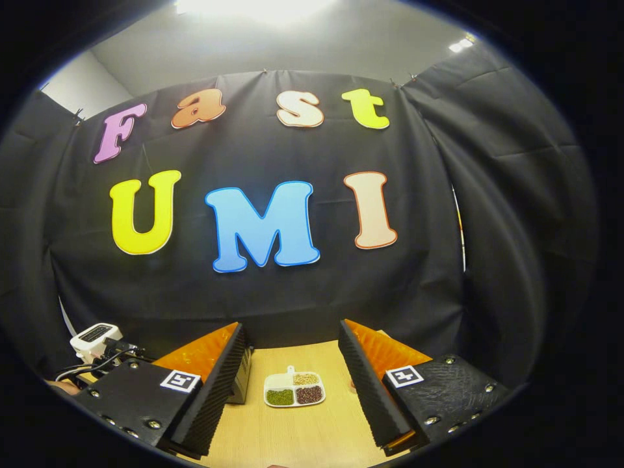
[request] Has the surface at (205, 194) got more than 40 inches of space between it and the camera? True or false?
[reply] false
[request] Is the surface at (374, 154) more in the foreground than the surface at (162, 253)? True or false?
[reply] false
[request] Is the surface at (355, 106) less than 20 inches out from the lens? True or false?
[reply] false
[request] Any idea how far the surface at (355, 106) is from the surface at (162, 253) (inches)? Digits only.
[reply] 38.7
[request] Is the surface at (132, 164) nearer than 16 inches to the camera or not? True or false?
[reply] false
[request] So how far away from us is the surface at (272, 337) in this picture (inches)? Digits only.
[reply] 24.9
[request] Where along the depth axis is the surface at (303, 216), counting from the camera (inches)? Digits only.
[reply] 25.8
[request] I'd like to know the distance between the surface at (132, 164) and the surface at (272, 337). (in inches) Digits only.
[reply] 35.1
